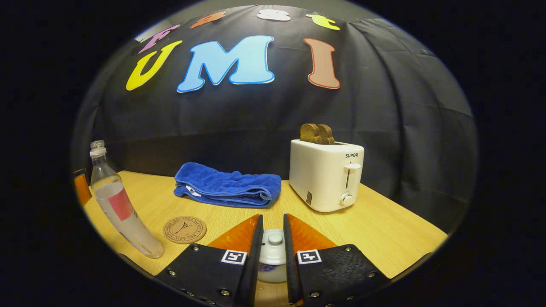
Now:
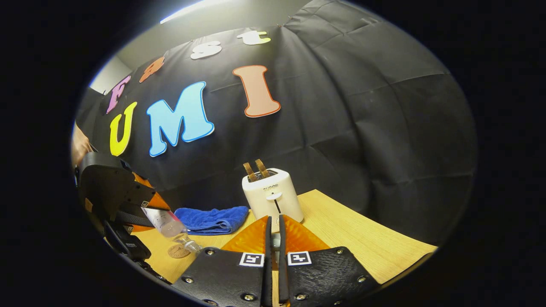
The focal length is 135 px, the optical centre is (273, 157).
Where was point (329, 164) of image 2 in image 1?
[367, 155]
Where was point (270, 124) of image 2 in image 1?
[326, 98]
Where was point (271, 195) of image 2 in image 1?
[350, 164]
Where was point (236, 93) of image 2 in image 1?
[302, 58]
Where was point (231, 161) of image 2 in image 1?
[277, 120]
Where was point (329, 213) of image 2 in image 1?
[373, 200]
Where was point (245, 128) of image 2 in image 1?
[301, 92]
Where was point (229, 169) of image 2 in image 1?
[272, 128]
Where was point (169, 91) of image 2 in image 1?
[226, 37]
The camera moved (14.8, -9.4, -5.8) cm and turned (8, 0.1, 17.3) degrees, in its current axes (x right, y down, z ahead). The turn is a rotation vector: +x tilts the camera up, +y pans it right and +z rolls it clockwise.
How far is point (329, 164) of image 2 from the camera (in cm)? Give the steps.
Match in image 1: (367, 155)
Lens distortion: too large to triangulate
Estimated depth: about 52.6 cm
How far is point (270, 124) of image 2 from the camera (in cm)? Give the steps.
Match in image 1: (326, 98)
Lens distortion: too large to triangulate
Estimated depth: about 54.4 cm
